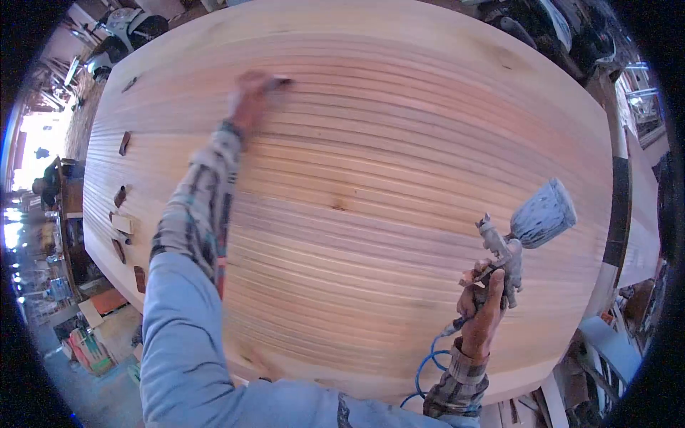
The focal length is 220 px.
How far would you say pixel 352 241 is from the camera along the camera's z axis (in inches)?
15.11

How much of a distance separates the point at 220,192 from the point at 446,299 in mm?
446

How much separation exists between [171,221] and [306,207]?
0.232 metres

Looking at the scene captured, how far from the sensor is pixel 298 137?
0.380m

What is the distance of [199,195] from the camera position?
10.35 inches

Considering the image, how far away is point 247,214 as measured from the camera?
406 millimetres

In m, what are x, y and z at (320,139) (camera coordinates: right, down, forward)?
(-0.036, -0.123, 0.375)

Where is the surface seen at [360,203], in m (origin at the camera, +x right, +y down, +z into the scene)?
(0.036, -0.009, 0.379)

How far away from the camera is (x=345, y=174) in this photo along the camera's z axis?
0.378 meters

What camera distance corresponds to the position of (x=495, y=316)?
225mm

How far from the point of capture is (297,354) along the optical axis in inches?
16.69

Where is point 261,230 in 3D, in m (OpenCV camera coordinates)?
(-0.152, 0.043, 0.403)

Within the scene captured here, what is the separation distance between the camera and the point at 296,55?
1.154 feet

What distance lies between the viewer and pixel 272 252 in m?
0.401
